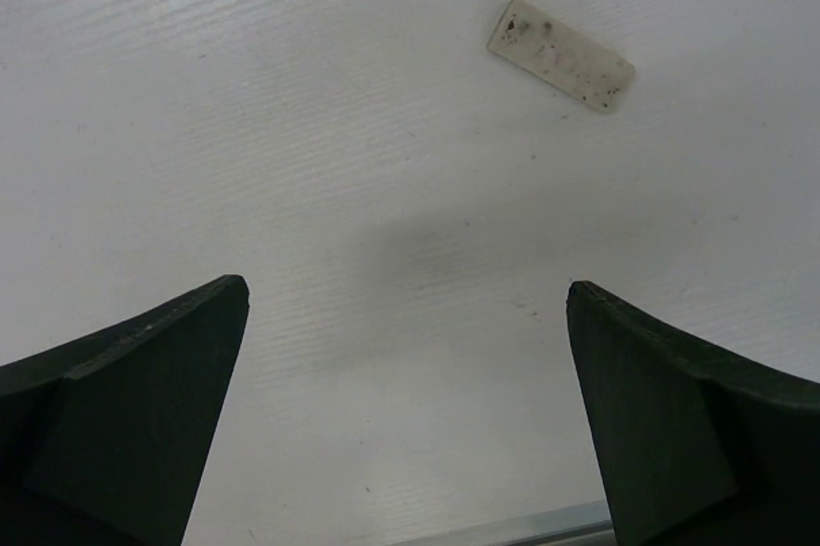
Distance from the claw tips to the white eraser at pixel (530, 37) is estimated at 107 mm.
